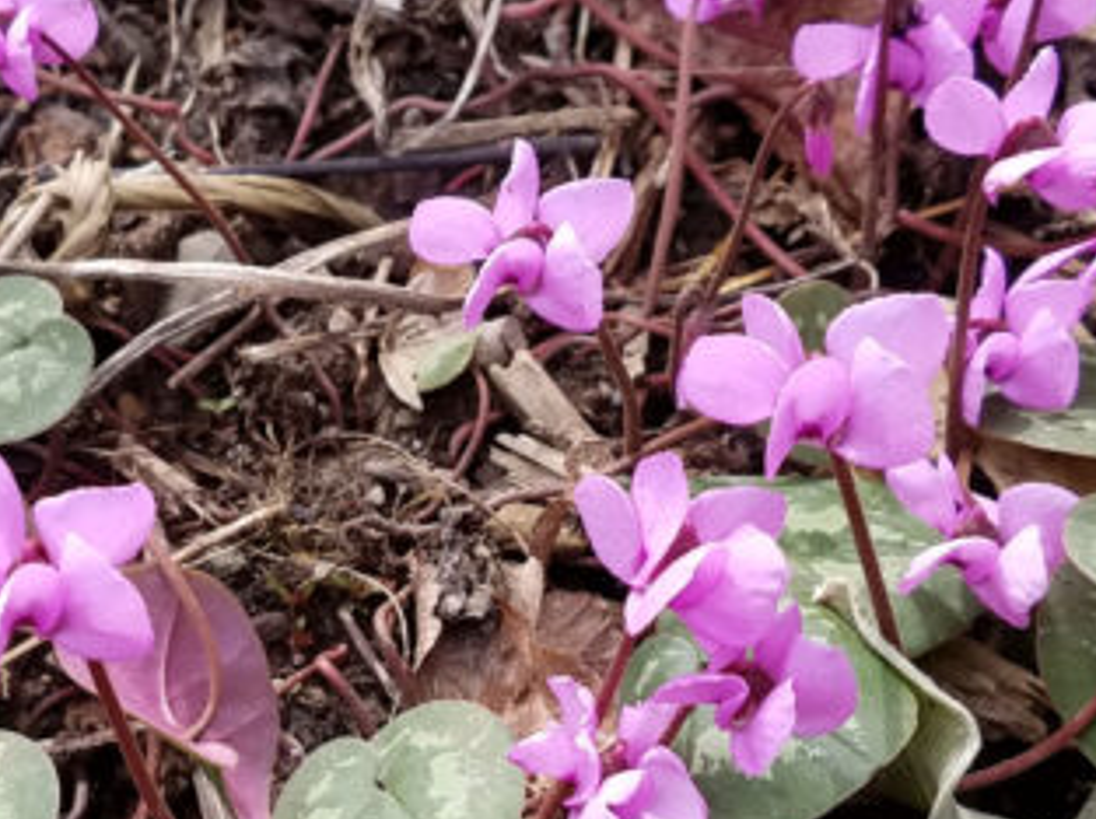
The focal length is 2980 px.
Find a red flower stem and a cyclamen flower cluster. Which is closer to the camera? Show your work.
Red flower stem: pixel (674, 169), depth ≈ 43.5 cm
Cyclamen flower cluster: pixel (733, 677), depth ≈ 33.5 cm
Compare the depths: 33.5 < 43.5
Closer: cyclamen flower cluster
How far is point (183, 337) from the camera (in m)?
0.446
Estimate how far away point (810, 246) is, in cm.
46.2
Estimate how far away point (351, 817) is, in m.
0.368
